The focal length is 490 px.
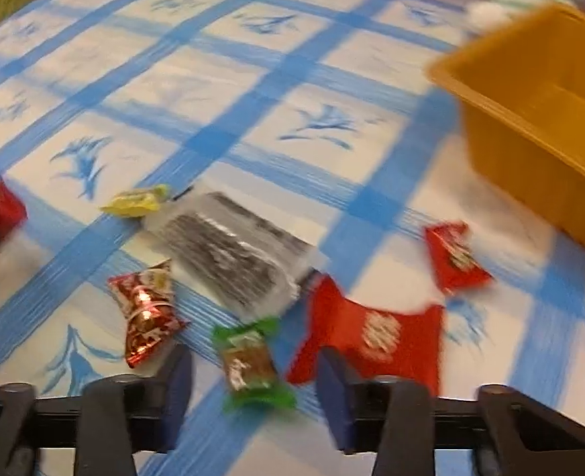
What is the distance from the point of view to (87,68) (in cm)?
39.0

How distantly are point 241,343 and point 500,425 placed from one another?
14.4 centimetres

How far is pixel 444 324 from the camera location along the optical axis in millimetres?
232

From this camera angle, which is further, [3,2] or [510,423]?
[3,2]

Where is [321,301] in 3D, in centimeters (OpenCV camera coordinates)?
(1.2, 2.6, 20.5)

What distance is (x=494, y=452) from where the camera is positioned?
0.233 feet

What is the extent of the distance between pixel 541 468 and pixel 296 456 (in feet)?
0.46

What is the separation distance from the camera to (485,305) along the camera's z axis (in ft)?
0.78

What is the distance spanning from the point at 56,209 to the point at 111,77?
153 millimetres

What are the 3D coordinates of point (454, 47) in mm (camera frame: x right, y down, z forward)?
(150, -172, 419)

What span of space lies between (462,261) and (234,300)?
0.11m

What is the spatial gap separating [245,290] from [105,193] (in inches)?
4.76

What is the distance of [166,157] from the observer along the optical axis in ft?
1.02

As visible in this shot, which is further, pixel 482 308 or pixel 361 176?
pixel 361 176

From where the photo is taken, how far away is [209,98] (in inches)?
13.96

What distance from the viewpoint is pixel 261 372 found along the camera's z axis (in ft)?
0.65

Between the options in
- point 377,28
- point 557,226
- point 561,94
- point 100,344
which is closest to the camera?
point 100,344

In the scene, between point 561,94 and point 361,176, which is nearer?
point 361,176

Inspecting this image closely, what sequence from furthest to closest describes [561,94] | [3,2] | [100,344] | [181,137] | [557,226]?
[3,2]
[561,94]
[181,137]
[557,226]
[100,344]

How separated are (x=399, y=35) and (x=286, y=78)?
133 millimetres

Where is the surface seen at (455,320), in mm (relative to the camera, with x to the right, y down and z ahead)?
(80, 40, 233)

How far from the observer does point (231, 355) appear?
0.20 meters

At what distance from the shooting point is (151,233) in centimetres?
26.7
